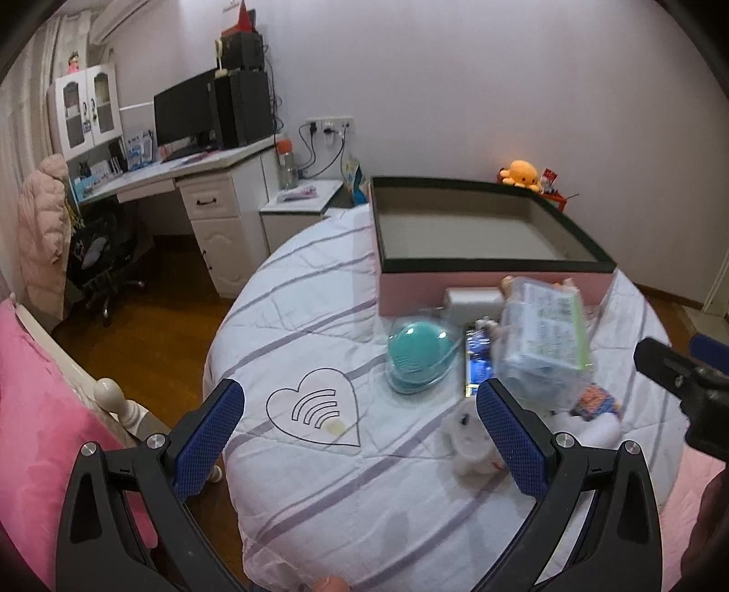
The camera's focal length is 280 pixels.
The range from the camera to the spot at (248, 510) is 13.5 centimeters.
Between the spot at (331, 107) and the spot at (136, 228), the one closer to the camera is the spot at (331, 107).
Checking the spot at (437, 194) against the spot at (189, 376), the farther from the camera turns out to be the spot at (189, 376).
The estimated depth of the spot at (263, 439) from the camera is 16.4 centimeters.
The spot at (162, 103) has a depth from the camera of 101.3 centimeters.
